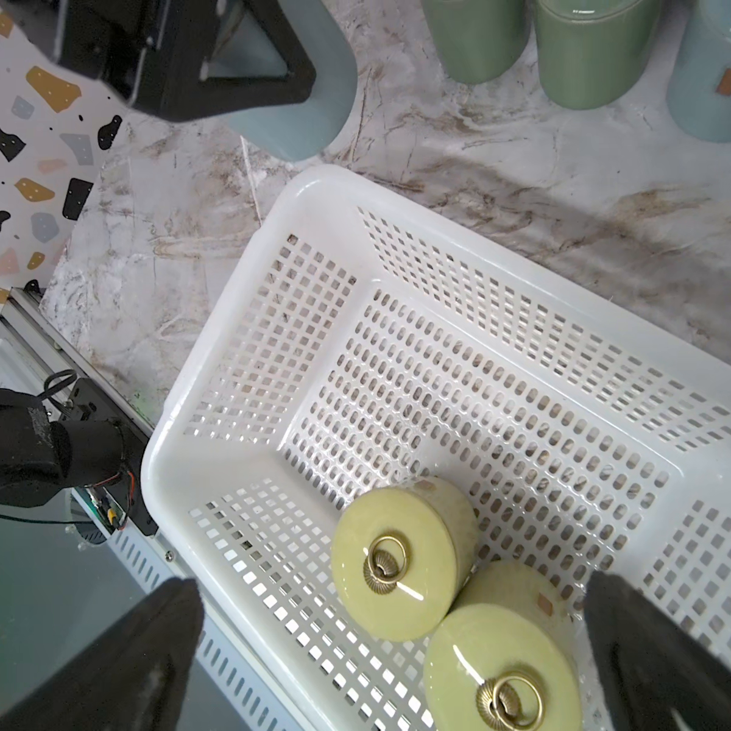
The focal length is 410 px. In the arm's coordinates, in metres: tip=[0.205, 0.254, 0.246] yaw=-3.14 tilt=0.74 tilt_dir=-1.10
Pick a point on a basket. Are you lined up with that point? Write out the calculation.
Basket: at (393, 351)
Going straight down, the gripper lands at: (515, 492)
Gap right in the image ≈ -0.097 m
Gap up in the image ≈ 0.105 m
Image right, in the arm's axes = (cos(yaw), sin(yaw)) = (cos(-3.14), sin(-3.14)) = (-1.000, -0.002)
Image up, in the arm's axes = (-sin(yaw), cos(yaw)) = (0.002, -1.000)
Move = gap right × image right + gap up × image up = -0.097 × (-1.000, -0.002) + 0.105 × (0.002, -1.000) = (0.097, -0.105) m
New position = tip + move = (0.205, 0.254) + (0.097, -0.105) = (0.302, 0.149) m
Length of the move = √(0.097² + (-0.105)²) = 0.143 m
Lined up (within 0.02 m)? 0.143 ≥ 0.02, so no
